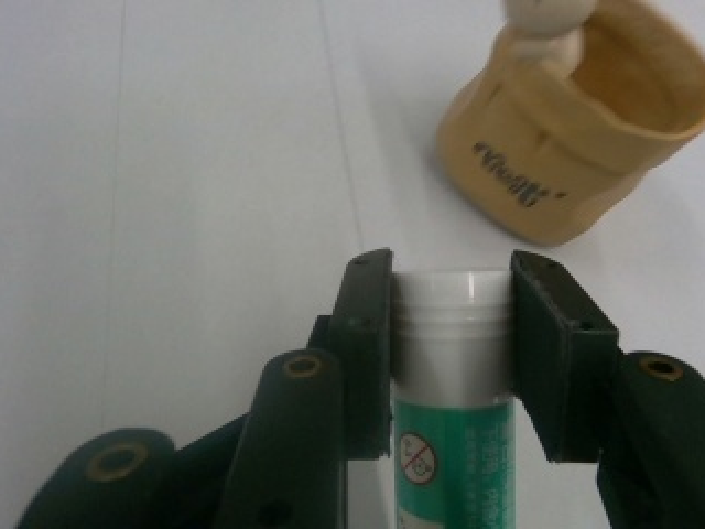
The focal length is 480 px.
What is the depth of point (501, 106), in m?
0.170
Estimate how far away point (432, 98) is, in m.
0.238
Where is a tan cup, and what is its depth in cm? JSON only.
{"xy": [578, 131], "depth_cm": 15.5}
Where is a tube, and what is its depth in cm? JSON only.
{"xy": [452, 441], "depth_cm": 8.5}
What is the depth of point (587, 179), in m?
0.169
